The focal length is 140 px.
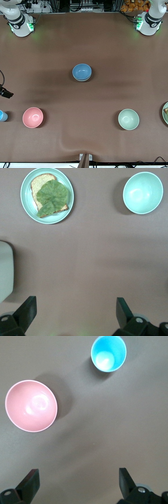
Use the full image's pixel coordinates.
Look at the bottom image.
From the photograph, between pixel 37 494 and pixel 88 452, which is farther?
pixel 37 494

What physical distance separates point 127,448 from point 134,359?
259mm

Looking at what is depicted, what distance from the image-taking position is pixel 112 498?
464mm

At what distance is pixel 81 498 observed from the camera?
469 mm

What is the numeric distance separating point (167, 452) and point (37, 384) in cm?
43.4

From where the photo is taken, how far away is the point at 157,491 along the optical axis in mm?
449

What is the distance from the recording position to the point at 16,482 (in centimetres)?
46.6

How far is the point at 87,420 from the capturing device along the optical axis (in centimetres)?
40.4

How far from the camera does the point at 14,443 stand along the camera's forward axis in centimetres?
43.4

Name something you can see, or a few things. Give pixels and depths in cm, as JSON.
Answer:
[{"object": "cup", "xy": [108, 353], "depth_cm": 35.4}, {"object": "pink bowl", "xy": [31, 405], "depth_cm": 39.4}]

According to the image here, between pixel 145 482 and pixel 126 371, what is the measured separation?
360 mm

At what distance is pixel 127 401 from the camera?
0.39 m

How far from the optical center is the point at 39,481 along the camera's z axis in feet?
0.49

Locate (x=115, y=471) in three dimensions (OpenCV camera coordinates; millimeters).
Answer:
(105, 169, 439)

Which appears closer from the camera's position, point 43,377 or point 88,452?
point 43,377

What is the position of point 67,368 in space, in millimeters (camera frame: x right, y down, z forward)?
(-45, -140, 374)

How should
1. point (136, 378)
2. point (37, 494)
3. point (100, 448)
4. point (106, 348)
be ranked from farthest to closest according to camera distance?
point (37, 494)
point (100, 448)
point (136, 378)
point (106, 348)

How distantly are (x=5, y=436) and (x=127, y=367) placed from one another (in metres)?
0.42
